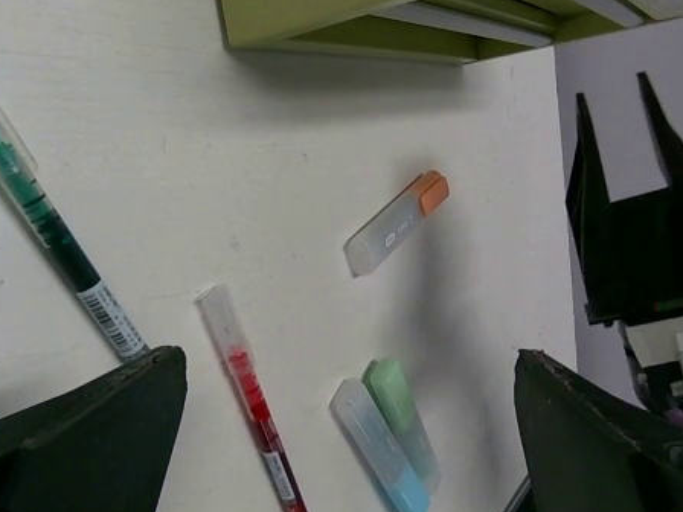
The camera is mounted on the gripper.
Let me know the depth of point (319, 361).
Looks like 12.6 inches.

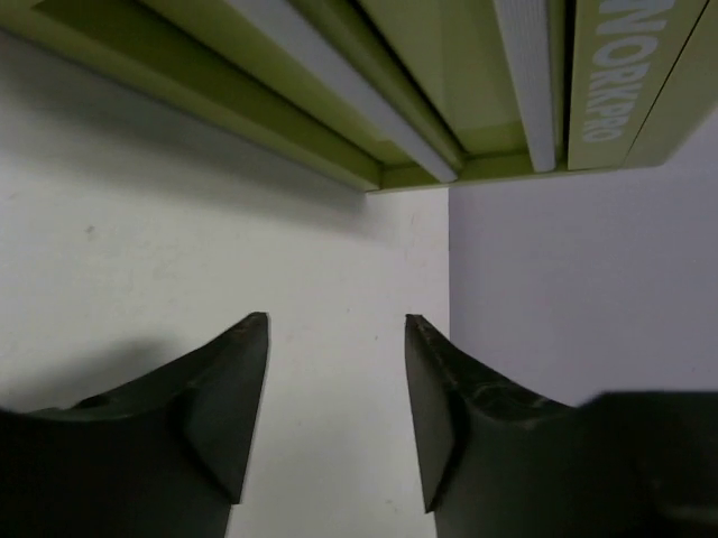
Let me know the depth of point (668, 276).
Looks like 21.4 inches.

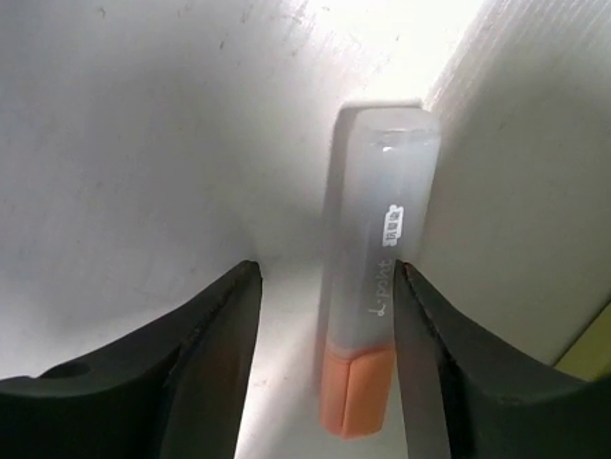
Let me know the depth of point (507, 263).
Looks like 7.0 inches.

